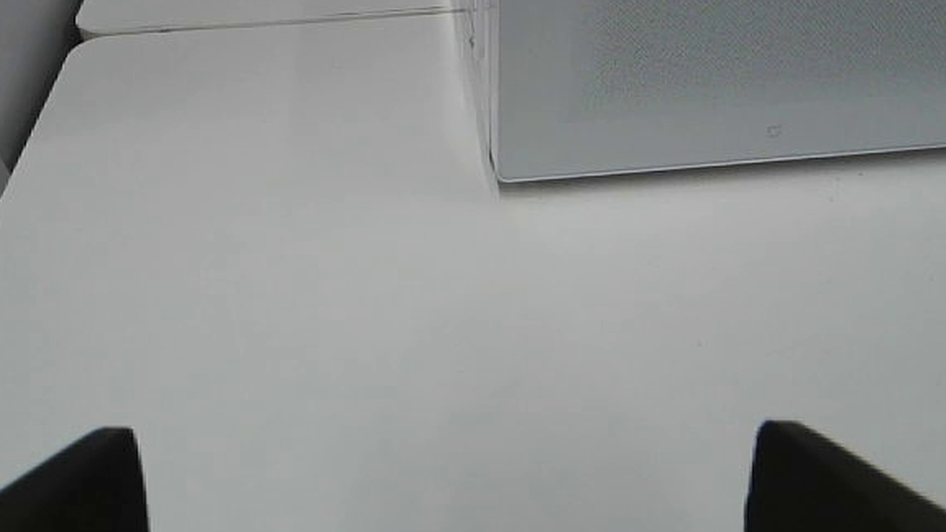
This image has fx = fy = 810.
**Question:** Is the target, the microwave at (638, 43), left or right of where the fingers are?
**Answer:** right

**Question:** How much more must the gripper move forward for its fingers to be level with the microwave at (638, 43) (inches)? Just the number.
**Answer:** 13.7

